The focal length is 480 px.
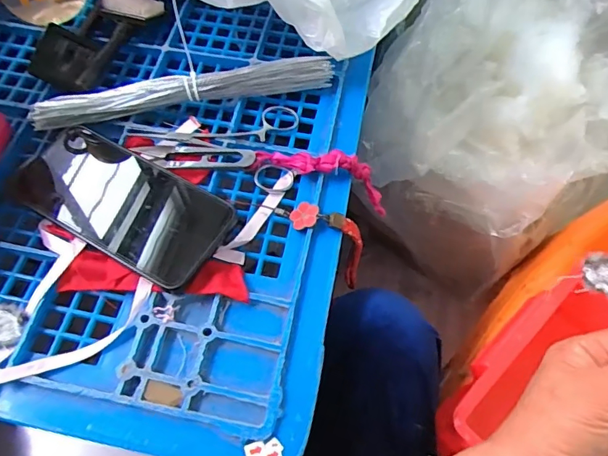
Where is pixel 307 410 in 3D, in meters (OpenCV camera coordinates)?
(0.002, 0.119, 0.320)

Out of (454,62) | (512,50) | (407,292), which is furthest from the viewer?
(407,292)

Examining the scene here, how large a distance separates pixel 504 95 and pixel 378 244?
384mm

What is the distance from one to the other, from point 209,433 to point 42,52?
0.34 m

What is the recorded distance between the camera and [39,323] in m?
0.34

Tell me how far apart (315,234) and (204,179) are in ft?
0.34

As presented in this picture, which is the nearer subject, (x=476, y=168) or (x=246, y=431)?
(x=246, y=431)

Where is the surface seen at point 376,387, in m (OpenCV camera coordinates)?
(0.054, 0.119, 0.363)

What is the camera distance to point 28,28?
464mm

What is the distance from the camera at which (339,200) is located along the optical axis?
0.39 meters

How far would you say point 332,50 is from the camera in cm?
40.3

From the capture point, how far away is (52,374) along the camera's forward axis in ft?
1.07

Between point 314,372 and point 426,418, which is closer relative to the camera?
point 314,372

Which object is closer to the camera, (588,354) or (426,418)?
(588,354)

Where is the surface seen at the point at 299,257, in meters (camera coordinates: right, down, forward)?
(-0.003, 0.022, 0.366)

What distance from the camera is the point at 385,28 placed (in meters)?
0.44

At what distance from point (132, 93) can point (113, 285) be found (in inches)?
6.73

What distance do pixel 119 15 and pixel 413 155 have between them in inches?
13.45

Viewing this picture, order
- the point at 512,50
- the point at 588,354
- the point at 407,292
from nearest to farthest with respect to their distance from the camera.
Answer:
1. the point at 588,354
2. the point at 512,50
3. the point at 407,292

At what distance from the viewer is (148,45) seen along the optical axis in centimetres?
45.5

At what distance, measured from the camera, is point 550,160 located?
634mm

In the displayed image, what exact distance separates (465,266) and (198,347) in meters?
0.45

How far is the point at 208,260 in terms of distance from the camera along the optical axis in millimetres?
356
